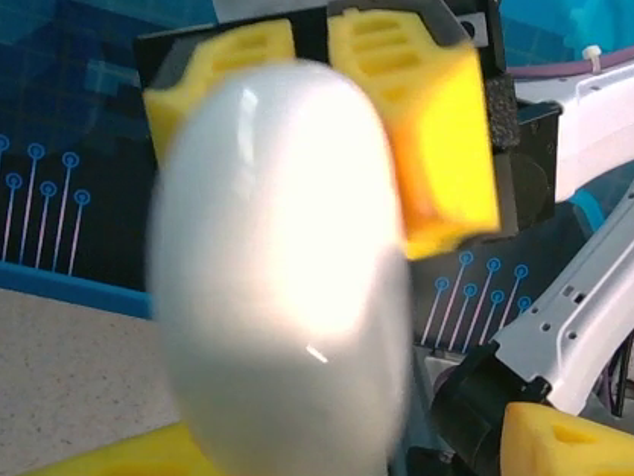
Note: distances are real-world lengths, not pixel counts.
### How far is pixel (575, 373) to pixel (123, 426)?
approximately 0.345 m

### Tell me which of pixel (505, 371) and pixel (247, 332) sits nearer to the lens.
pixel (247, 332)

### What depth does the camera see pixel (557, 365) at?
approximately 0.363 m

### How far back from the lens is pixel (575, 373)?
approximately 0.366 m

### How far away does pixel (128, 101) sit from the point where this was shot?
approximately 0.656 m

